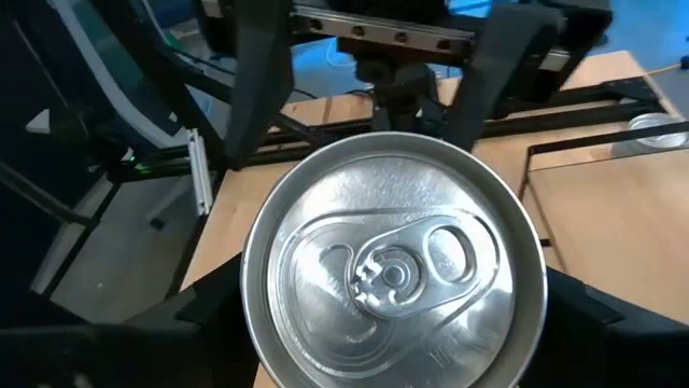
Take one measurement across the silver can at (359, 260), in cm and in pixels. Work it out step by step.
True size ~ 5.3 cm
Opposite edges: (242, 260), (543, 260)
Size in the image = 543 - 242 = 301 px
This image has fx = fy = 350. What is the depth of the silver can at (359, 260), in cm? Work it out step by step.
Depth = focal length * true size / size in the image = 350 * 5.3 / 301 = 6.2 cm
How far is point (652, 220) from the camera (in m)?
0.286
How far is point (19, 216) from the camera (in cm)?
184.0
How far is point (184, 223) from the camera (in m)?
1.859
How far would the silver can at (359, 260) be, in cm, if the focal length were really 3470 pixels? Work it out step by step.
Depth = focal length * true size / size in the image = 3470 * 5.3 / 301 = 61.1 cm
